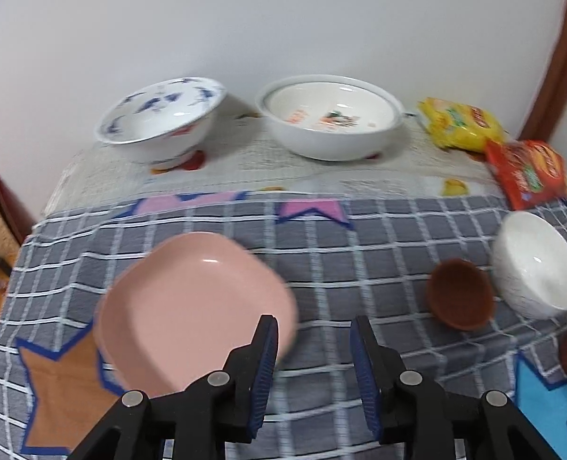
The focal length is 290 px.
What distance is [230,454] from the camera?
15.8 centimetres

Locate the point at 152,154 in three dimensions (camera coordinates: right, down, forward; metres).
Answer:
(-0.158, -0.092, 0.315)

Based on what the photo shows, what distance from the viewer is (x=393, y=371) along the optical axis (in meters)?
0.074

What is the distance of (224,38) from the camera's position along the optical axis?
0.367 metres

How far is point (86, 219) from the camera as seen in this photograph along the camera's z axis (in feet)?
1.028

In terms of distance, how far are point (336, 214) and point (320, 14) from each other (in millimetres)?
318

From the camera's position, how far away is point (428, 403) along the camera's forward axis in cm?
5.8

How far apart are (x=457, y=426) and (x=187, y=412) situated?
0.072m

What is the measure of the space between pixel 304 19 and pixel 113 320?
45.5cm

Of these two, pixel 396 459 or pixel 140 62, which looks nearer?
pixel 396 459

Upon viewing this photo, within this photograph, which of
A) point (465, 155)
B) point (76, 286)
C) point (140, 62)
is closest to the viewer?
point (76, 286)

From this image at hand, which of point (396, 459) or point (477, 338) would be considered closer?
point (396, 459)

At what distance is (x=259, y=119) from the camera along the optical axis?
17.72 inches

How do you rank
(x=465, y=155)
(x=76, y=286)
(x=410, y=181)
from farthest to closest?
(x=465, y=155) > (x=410, y=181) > (x=76, y=286)

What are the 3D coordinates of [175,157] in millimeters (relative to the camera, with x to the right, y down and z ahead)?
(-138, -93, 342)

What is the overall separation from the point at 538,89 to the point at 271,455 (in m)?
0.820

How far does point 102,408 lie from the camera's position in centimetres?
17.4

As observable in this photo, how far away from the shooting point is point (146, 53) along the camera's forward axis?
359 mm

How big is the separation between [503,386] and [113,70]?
25.88 inches

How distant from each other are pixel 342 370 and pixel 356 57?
453mm

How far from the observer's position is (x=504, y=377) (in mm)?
182

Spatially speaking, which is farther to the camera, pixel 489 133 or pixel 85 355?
pixel 489 133

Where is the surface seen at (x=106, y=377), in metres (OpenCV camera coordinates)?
(-0.156, 0.121, 0.190)
